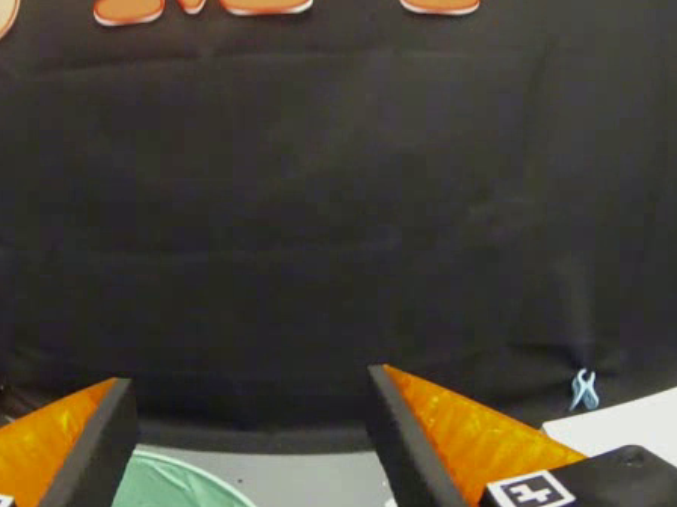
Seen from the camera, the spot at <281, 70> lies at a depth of 75.4 cm.
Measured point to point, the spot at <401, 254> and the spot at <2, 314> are 86.7 cm apart.
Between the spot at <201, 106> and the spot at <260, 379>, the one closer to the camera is the spot at <201, 106>.
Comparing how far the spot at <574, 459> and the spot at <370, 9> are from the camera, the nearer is the spot at <574, 459>.
